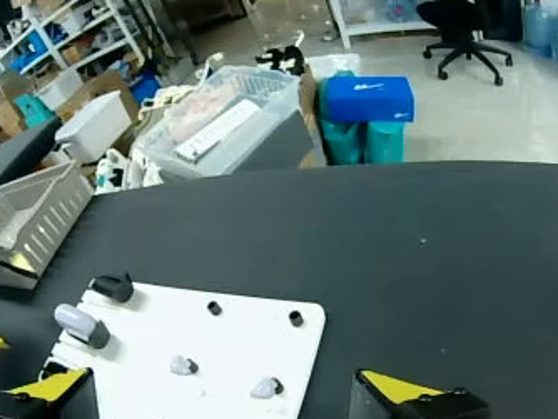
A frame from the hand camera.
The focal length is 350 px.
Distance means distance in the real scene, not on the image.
If I drew a straight line from the spot at pixel (328, 159) to the spot at pixel (289, 318), how long would it be? About 121.6 centimeters apart.
In terms of distance from the camera, does the spot at pixel (288, 418) exceed the spot at pixel (15, 191)? No
What's the depth of the spot at pixel (328, 159) in this frame? I'd say 144.7 centimeters.
Give the depth of the spot at pixel (7, 122) relative to the camera. Its depth is about 267.4 centimeters.
